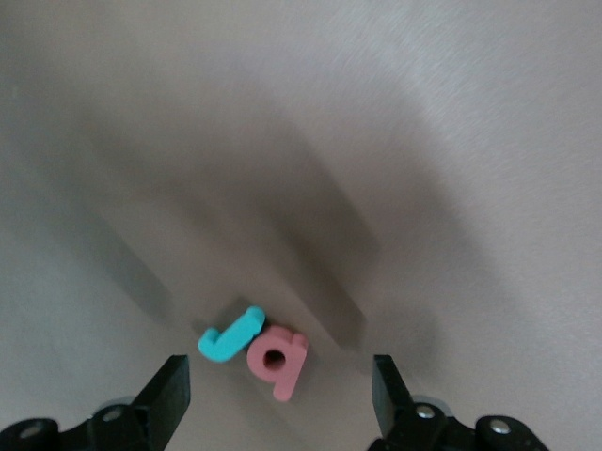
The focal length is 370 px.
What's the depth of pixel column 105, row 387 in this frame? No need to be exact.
190mm.
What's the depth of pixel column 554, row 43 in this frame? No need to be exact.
120mm.
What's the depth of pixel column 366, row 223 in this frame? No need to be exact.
145mm.
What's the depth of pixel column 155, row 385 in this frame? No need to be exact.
126mm.
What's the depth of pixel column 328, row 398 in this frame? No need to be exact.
173mm.
